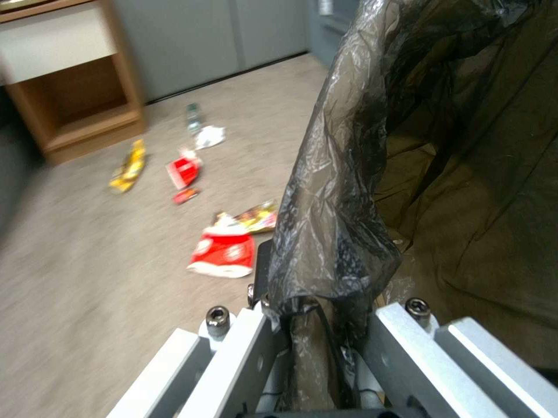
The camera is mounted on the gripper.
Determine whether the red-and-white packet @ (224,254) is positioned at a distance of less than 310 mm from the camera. No
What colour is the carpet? Beige
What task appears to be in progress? Collecting litter from the floor
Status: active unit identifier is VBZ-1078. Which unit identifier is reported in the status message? The reported unit identifier is VBZ-1078.
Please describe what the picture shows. A gripper holds a dark, translucent plastic bag above a beige carpet scattered with wrappers and other litter, with a wooden cabinet in the background.
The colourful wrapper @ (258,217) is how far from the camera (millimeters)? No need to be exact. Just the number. 773
